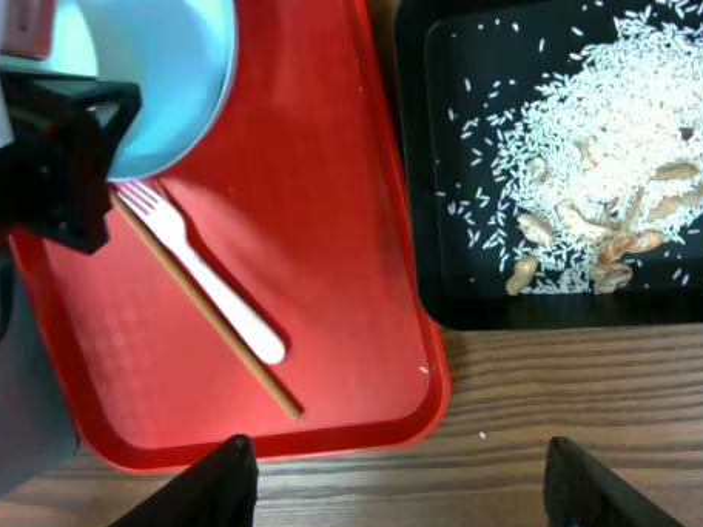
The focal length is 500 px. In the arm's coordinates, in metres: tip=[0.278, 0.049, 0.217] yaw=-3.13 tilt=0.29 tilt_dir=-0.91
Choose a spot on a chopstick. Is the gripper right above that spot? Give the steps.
Chopstick: at (241, 352)
Going straight down, the gripper lands at: (466, 264)
Gap right in the picture ≈ -0.155 m
Gap up in the picture ≈ -0.070 m
Picture right, in the arm's axes = (cos(yaw), sin(yaw)) = (cos(-3.13), sin(-3.13)) = (-1.000, -0.012)
Picture up, in the arm's axes = (-sin(yaw), cos(yaw)) = (0.012, -1.000)
Move = gap right × picture right + gap up × picture up = -0.155 × (-1.000, -0.012) + (-0.070) × (0.012, -1.000) = (0.154, 0.072) m
Target = tip + move = (0.278, 0.049) + (0.154, 0.072) = (0.432, 0.121) m
Length of the move = √(0.154² + 0.072²) = 0.170 m
Lined up (within 0.02 m)? 0.170 ≥ 0.02, so no
